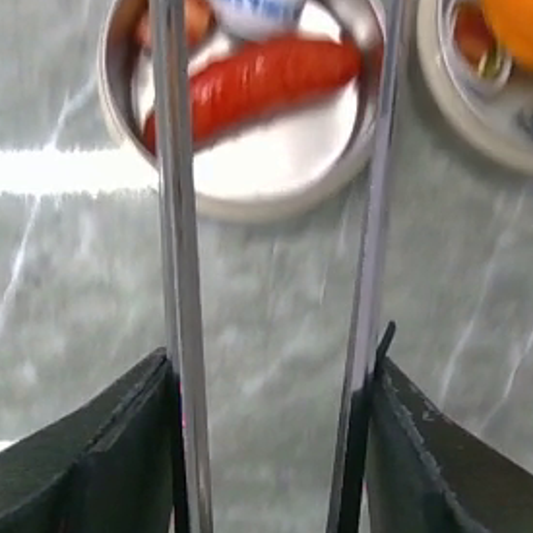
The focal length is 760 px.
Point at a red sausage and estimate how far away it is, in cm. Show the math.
Location: (287, 70)
Endpoints: (256, 43), (282, 108)
Apparent size = sqrt((282 - 256)^2 + (108 - 43)^2) = 70 px
Real size ≈ 2.8 cm
Depth = focal length * real size / apparent size = 760 * 2.8 / 70 = 30.4 cm
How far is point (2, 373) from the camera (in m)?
0.330
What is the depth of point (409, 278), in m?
0.346
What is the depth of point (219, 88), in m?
0.305
